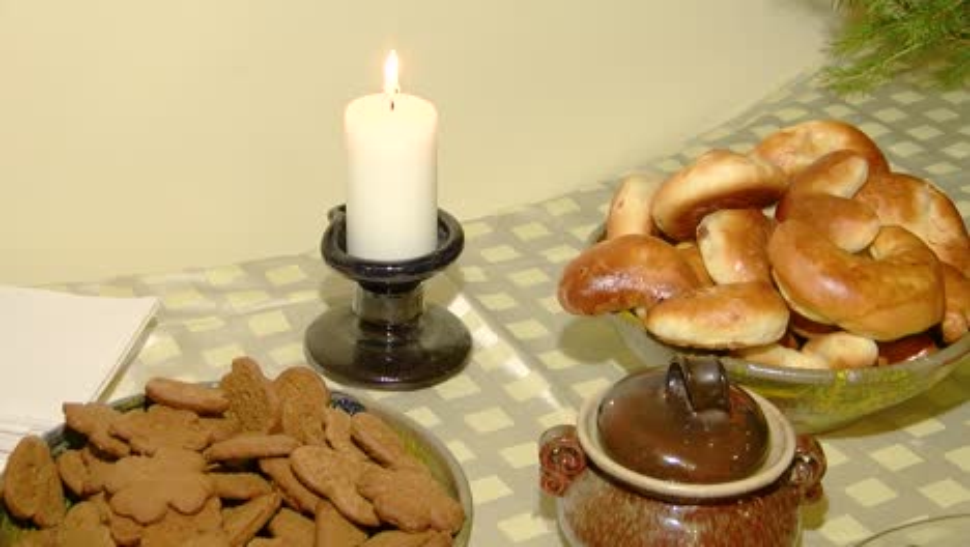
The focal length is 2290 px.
In reality, the pot lid is 9 cm wide.
Width-wise, the lit white candle comes in at 6 cm.
The true length of the glazed ceramic pot rim, not its pixel size, is 11 cm.
The black metal candlestick is approximately 10 cm in width.
Measured end to end, the golden baked bun @ (859, 280) is approximately 10 cm.
